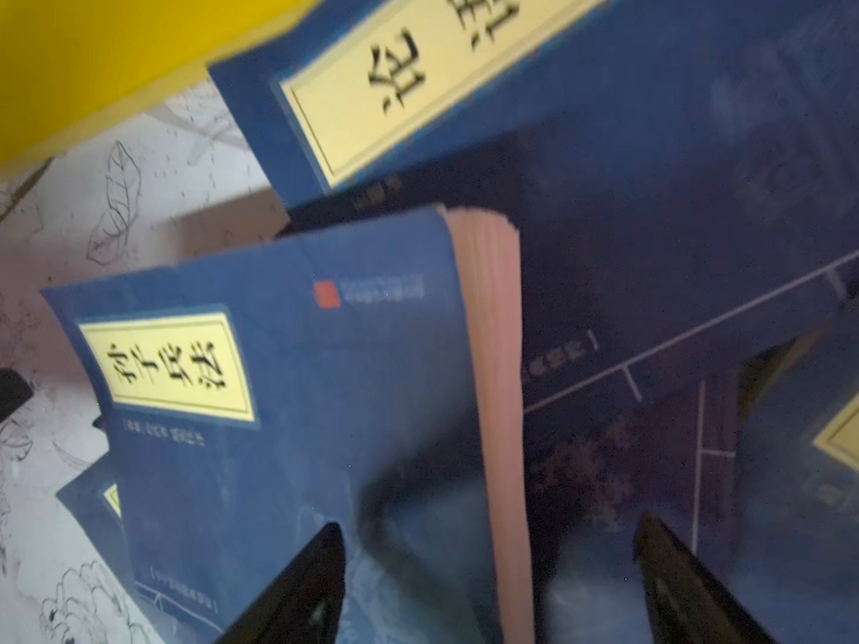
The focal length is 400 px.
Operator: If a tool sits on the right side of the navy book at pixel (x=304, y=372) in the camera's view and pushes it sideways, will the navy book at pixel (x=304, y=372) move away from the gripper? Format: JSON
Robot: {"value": "yes"}
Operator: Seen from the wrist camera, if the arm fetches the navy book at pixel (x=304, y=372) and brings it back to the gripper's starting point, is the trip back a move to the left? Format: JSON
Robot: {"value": "no"}
